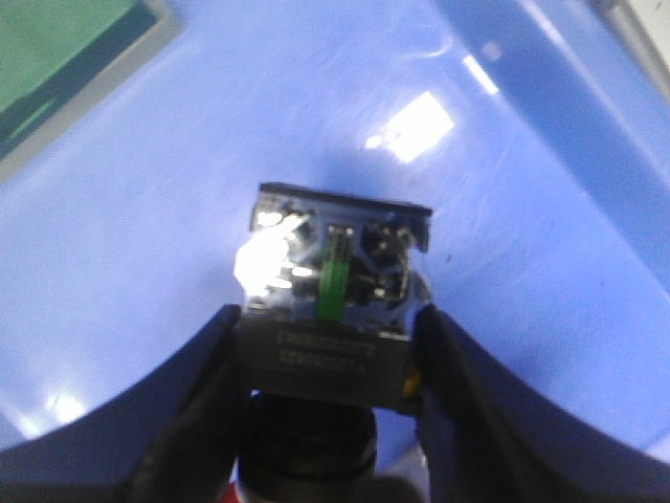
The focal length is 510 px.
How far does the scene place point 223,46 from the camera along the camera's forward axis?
6.90 inches

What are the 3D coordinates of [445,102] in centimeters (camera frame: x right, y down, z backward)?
(3.7, -4.2, -17.2)

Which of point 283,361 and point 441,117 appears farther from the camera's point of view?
point 441,117

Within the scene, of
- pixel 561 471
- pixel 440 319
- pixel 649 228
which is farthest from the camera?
pixel 649 228

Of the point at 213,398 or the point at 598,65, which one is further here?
the point at 598,65

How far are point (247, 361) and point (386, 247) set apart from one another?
3.7cm

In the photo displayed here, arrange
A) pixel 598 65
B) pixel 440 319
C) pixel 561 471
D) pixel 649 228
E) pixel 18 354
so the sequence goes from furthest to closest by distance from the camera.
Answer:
1. pixel 18 354
2. pixel 649 228
3. pixel 598 65
4. pixel 440 319
5. pixel 561 471

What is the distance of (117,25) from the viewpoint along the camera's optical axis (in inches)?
5.91

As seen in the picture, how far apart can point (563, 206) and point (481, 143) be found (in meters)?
0.04

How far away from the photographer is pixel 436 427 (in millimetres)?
101

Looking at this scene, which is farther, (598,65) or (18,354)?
(18,354)

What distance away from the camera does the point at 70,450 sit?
64 millimetres

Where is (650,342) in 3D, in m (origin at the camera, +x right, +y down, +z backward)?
(0.110, 0.040, -0.181)

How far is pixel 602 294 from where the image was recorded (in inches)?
7.01

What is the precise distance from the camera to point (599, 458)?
0.07 metres

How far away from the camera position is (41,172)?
182mm

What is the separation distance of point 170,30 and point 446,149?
10.0 centimetres

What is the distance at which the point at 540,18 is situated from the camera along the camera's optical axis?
0.472 ft

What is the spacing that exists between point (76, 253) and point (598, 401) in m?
0.19

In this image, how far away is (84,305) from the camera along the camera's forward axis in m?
0.19

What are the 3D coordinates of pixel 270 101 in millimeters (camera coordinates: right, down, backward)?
(-22, -44, -177)

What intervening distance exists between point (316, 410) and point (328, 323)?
0.02 metres
